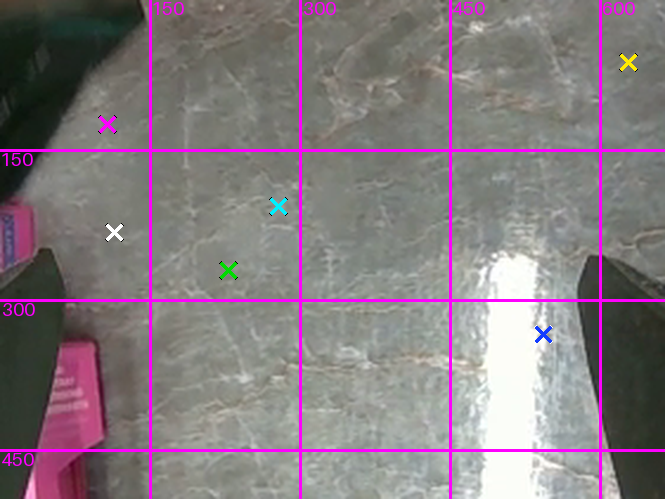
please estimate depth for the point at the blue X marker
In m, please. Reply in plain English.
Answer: The point at the blue X marker appears at a camera distance of 0.262 meters.
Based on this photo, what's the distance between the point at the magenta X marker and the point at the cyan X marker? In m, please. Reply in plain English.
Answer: From the point at the magenta X marker to the point at the cyan X marker it is 0.086 meters.
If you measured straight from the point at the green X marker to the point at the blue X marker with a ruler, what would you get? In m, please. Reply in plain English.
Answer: In the real scene, the point at the green X marker and the point at the blue X marker are separated by 0.111 meters, point to point.
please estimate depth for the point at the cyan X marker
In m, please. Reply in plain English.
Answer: The camera sees the point at the cyan X marker at a depth of 0.309 meters.
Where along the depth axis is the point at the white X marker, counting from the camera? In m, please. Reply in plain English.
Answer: The point at the white X marker sits 0.346 meters from the camera.
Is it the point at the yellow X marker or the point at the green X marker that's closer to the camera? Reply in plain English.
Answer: In the depth comparison of the point at the yellow X marker and the point at the green X marker, the closer one is the point at the yellow X marker.
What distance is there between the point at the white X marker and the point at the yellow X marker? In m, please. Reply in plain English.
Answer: As the crow flies, the point at the white X marker to the point at the yellow X marker is 0.194 meters.
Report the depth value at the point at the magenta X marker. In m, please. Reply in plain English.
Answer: The point at the magenta X marker has a depth from the camera of 0.350 meters.
